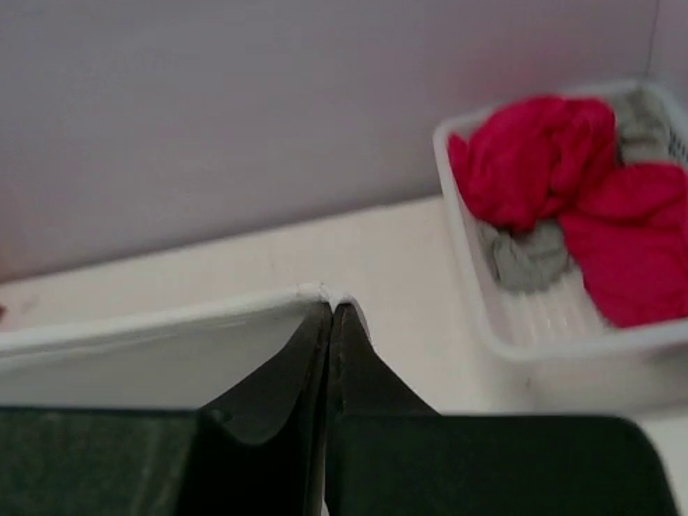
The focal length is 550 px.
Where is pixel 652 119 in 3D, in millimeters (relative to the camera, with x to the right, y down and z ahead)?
(340, -153, 590)

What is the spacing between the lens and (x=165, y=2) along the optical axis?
55.8 cm

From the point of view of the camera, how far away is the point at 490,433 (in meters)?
0.033

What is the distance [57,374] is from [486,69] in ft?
1.832

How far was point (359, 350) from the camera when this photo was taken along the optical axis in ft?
0.349

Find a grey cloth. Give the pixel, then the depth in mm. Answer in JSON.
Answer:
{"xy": [532, 254], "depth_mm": 611}

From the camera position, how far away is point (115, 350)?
0.691 feet

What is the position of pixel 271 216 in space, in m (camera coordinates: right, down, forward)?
(-0.103, -0.058, 0.780)

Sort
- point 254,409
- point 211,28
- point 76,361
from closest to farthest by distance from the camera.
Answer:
1. point 254,409
2. point 76,361
3. point 211,28

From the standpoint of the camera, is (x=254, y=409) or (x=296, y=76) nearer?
(x=254, y=409)

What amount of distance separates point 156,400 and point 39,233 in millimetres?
684

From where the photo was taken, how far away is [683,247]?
19.19 inches

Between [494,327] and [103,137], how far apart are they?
514mm

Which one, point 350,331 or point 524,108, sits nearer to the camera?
point 350,331

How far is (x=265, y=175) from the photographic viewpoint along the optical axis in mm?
726

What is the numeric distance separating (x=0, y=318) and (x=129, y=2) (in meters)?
0.518

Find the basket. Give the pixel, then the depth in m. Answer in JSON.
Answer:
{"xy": [609, 201], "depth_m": 0.572}

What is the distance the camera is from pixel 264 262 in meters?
0.741

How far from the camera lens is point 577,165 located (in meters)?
0.573
